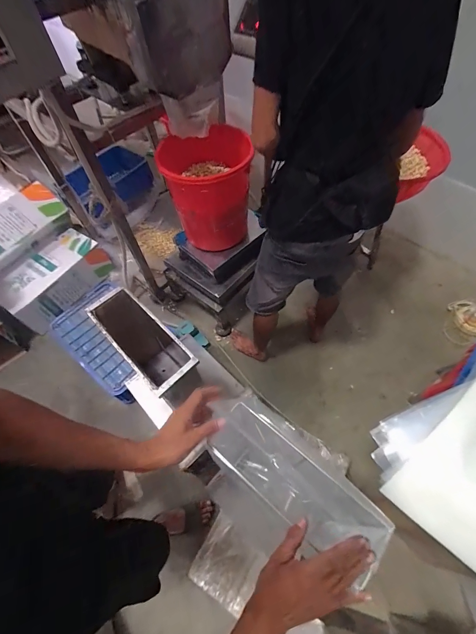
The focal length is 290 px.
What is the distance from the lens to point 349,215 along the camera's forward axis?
0.723 metres

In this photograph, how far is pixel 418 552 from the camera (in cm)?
109.6

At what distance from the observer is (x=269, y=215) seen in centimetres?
90.7

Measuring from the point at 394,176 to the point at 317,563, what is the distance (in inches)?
29.67

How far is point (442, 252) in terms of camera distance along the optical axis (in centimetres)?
181.8

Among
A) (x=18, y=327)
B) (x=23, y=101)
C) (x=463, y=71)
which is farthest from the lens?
(x=18, y=327)

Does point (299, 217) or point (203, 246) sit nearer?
point (299, 217)

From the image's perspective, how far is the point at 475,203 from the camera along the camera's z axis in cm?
161.9

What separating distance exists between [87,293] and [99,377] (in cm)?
62.7

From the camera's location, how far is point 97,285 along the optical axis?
1.852 meters

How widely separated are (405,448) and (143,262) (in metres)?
1.699

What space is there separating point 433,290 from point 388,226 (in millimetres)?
508

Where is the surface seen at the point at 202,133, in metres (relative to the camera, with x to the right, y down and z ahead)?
(-0.123, -0.638, 1.009)

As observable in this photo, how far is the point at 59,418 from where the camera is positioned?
0.417 meters

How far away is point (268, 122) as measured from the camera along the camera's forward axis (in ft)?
2.204

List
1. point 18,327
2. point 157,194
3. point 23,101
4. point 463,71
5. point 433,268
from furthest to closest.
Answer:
point 157,194
point 433,268
point 18,327
point 23,101
point 463,71

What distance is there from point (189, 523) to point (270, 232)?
3.961ft

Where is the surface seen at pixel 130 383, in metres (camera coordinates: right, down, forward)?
(-0.497, 0.309, 1.348)

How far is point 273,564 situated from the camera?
1.398ft

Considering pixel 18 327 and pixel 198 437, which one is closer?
pixel 198 437

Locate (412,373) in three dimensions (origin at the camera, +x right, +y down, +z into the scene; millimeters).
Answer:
(934, 301, 1560)

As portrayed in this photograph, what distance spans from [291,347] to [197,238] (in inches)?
31.36

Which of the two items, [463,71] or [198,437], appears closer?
[198,437]
